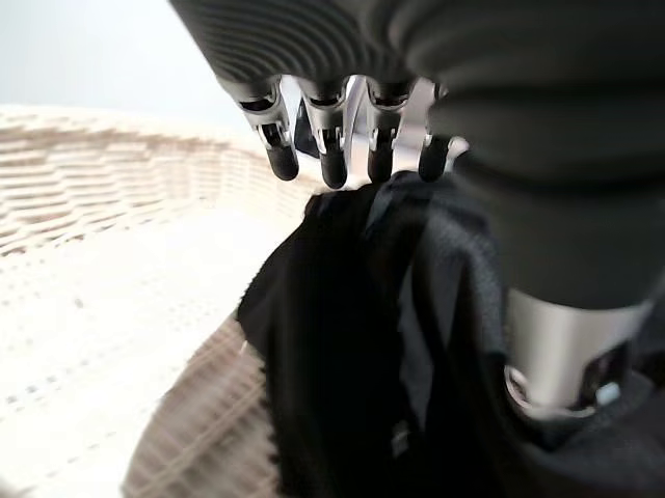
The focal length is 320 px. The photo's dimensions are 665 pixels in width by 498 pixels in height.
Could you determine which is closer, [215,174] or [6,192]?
[6,192]

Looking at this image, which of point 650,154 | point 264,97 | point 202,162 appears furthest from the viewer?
point 202,162

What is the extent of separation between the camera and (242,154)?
265 mm

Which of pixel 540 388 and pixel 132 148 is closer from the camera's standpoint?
pixel 540 388

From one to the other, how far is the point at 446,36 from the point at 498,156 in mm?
21

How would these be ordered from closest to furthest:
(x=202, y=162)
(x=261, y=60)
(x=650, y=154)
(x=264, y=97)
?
(x=650, y=154), (x=261, y=60), (x=264, y=97), (x=202, y=162)

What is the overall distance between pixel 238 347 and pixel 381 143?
4.58 inches

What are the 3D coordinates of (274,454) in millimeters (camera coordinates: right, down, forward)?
(-23, 66, 115)

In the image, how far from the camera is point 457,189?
144 mm

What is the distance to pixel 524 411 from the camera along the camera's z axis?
8.6cm

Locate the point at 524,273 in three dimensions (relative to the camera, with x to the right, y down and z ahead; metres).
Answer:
(0.036, 0.001, 0.065)

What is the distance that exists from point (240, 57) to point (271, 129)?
5.4 cm

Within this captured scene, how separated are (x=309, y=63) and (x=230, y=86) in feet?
0.096

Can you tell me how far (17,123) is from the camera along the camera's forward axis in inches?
6.13

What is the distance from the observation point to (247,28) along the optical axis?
0.068 m

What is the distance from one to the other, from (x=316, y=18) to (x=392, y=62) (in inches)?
0.76

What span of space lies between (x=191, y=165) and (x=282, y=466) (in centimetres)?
22.5

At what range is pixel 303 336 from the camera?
0.394 ft

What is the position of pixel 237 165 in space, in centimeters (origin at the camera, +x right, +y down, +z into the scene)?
(-8.4, -8.4, 26.9)

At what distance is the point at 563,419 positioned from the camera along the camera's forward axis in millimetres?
81

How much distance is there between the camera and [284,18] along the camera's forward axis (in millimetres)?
64

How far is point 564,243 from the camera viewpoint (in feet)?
0.185
